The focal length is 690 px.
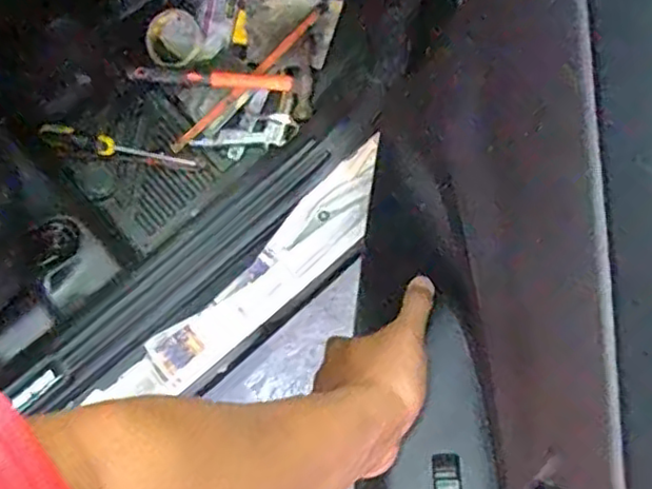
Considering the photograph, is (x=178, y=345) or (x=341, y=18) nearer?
(x=178, y=345)

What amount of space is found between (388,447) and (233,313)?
52.6 cm

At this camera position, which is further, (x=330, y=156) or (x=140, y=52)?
(x=140, y=52)

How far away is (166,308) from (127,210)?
7.14 inches

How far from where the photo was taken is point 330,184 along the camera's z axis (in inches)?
38.60

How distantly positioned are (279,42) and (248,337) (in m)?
0.442

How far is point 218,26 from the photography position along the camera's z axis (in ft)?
3.512

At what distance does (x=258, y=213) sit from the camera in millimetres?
959

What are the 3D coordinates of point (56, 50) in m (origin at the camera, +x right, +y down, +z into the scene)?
(-0.393, -0.282, 1.006)

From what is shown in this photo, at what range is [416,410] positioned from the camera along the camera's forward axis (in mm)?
478

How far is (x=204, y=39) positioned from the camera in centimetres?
107.4

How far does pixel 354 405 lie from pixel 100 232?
0.646 m

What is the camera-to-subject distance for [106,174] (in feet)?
3.353

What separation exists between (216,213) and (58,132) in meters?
0.286

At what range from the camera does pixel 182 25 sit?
3.520ft

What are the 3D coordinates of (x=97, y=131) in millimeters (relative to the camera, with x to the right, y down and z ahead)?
(-345, -170, 1037)

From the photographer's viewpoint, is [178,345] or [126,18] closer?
[178,345]

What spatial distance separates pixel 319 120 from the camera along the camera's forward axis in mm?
974

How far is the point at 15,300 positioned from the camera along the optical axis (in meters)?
0.882

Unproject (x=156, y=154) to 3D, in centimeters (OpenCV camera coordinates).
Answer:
(-25.7, -13.6, 104.3)

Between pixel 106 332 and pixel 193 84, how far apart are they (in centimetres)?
40.0
